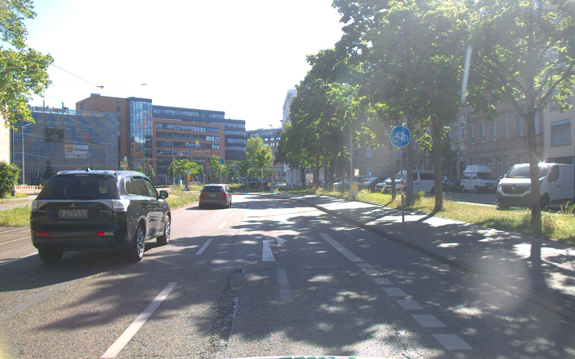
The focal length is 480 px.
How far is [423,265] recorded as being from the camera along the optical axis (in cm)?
911

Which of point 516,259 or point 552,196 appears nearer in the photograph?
point 516,259

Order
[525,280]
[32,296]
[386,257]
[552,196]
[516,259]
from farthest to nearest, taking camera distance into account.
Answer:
[552,196] → [386,257] → [516,259] → [525,280] → [32,296]

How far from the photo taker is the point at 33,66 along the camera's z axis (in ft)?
105

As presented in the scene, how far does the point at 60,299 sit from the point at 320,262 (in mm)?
4695

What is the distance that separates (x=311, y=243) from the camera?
12689mm

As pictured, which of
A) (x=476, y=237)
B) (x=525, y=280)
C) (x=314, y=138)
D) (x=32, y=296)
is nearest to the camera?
(x=32, y=296)

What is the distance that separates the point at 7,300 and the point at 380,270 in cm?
576

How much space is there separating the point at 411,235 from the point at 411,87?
394 inches

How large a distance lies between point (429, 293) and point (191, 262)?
4.64 metres

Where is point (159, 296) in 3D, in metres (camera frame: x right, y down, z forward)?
(-1.83, 1.57, 6.66)

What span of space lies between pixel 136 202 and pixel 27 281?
7.03ft

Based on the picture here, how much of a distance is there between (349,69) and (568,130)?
23.6 meters

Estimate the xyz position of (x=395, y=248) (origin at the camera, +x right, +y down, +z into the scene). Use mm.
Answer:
(2517, 1664, 11776)

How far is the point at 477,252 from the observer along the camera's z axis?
10005 millimetres

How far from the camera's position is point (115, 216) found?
7.94 metres

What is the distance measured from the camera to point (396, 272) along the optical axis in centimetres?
836

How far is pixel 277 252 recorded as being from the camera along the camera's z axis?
11.0 meters

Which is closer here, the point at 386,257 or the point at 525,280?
the point at 525,280

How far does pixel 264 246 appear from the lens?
11.9 metres

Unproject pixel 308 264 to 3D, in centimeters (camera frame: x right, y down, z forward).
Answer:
(30, 159, 915)

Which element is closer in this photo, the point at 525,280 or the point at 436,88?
the point at 525,280

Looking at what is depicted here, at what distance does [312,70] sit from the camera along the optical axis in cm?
2109
